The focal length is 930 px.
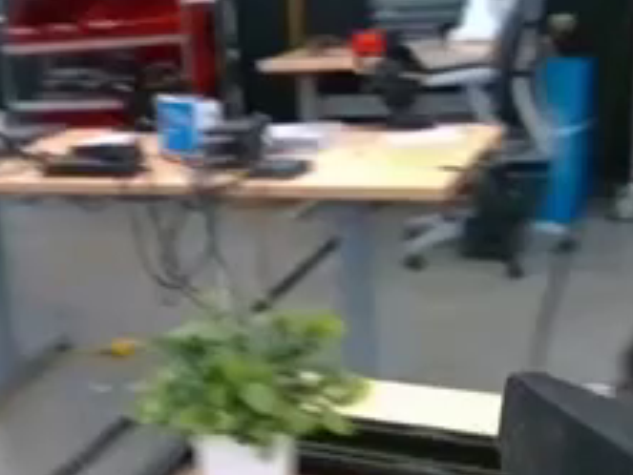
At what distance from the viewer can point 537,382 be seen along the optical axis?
10.8 centimetres

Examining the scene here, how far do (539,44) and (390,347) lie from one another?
173.0 centimetres

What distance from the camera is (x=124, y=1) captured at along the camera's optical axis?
5.023 metres

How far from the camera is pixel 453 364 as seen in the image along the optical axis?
3.026 metres

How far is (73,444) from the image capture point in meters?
2.612

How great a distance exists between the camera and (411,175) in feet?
6.711

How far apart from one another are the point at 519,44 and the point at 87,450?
2430 mm

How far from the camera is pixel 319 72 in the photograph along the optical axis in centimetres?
451.6

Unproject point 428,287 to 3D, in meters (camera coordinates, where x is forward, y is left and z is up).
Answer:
(3.697, -0.409, -0.194)

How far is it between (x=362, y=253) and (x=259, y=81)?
2.479m

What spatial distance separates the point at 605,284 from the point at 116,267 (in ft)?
6.576

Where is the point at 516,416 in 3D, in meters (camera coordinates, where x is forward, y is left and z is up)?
(0.111, -0.022, -0.020)

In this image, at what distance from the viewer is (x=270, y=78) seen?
478.7cm

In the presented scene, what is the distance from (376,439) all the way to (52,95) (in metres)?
4.801

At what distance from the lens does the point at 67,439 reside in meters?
2.631

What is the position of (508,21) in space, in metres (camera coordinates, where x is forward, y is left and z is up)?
(4.147, -0.782, 0.910)

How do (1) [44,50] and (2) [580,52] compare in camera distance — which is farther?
(1) [44,50]

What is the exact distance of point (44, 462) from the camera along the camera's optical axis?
2.503m

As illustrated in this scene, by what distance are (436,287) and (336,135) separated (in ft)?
4.426
